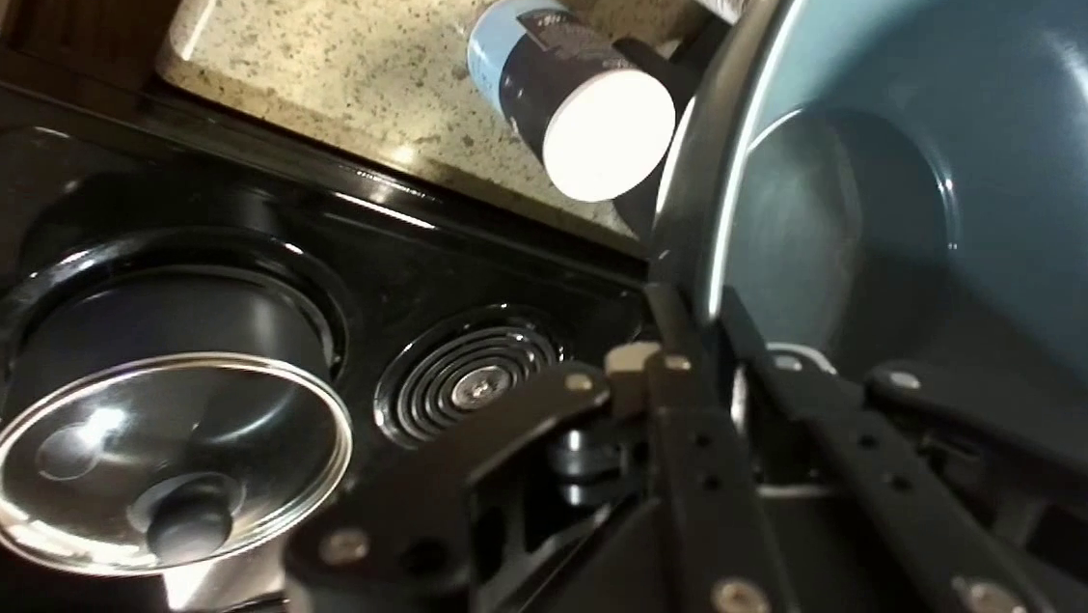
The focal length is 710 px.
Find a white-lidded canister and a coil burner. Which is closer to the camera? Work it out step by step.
White-lidded canister: at (568, 92), depth ≈ 39.7 cm
Coil burner: at (472, 381), depth ≈ 62.0 cm
Compare the depths: 39.7 < 62.0
Closer to the camera: white-lidded canister
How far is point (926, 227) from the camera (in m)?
0.25
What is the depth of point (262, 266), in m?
0.46
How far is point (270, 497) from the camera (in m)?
0.50
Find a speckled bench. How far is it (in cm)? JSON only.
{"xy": [351, 54], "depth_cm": 46.4}
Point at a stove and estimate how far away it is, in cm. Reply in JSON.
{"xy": [399, 257], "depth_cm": 51.4}
